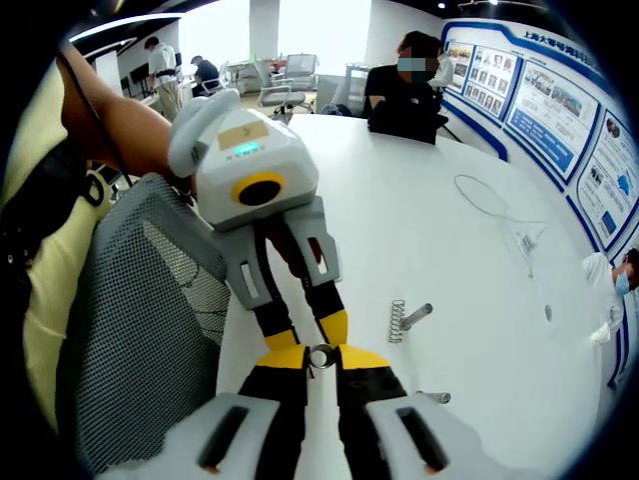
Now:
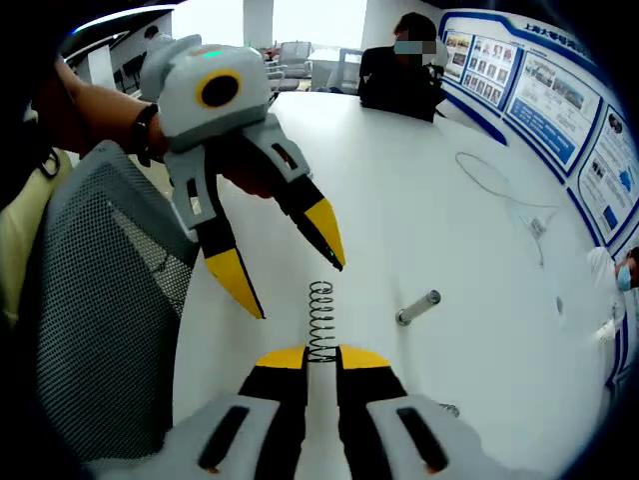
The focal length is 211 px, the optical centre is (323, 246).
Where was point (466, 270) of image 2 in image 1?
[458, 285]
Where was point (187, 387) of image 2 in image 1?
[224, 384]
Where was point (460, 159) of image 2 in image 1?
[459, 181]
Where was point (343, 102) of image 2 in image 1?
[352, 126]
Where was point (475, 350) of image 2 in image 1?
[465, 352]
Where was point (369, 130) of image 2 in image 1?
[376, 155]
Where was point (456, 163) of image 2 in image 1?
[455, 186]
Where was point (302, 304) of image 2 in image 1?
hidden
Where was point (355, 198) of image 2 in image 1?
[365, 224]
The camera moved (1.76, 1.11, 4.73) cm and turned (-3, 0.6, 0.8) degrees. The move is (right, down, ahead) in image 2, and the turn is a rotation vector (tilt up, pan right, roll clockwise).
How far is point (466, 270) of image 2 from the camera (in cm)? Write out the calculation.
In image 1: (458, 285)
Lens distortion: too large to triangulate
Depth ≈ 21.8 cm
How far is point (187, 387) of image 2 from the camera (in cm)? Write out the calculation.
In image 1: (224, 384)
Lens distortion: too large to triangulate
Depth ≈ 12.7 cm
